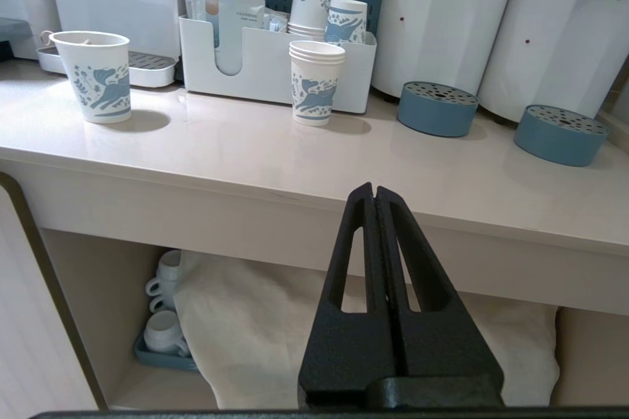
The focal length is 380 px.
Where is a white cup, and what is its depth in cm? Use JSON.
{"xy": [163, 333], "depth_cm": 69.6}
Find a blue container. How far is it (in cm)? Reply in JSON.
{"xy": [559, 135], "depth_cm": 52.9}
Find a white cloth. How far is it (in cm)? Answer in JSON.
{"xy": [246, 301], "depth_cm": 66.9}
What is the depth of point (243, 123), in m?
0.51
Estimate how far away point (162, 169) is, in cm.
37.9
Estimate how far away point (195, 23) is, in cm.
51.8
